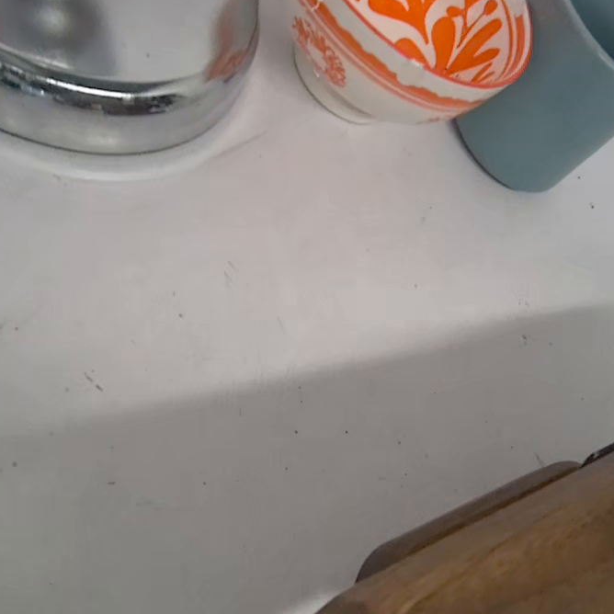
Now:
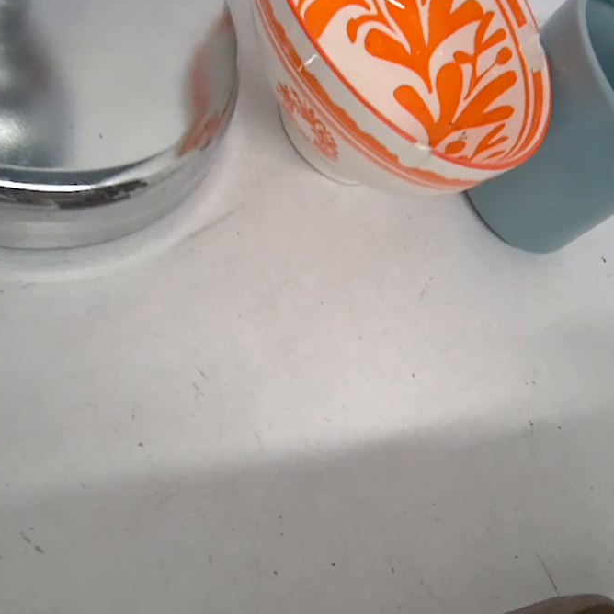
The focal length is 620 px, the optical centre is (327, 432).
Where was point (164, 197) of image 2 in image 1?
[197, 116]
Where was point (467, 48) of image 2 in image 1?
[458, 3]
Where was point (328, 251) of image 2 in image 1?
[338, 176]
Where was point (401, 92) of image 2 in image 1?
[401, 43]
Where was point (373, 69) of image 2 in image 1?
[375, 23]
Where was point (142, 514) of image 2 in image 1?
[183, 371]
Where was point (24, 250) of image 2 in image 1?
[83, 152]
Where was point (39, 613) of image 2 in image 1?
[100, 438]
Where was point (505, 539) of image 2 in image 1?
[502, 431]
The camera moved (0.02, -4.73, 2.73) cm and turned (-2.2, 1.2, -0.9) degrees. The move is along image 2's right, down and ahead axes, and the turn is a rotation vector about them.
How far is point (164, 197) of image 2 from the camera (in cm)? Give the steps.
Same point in image 1: (197, 116)
Lens distortion: small, but non-square pixels can throw off triangulation
Depth ≈ 18.3 cm
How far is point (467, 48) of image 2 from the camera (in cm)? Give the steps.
Same point in image 1: (458, 3)
Lens distortion: small, but non-square pixels can throw off triangulation
Depth ≈ 23.8 cm
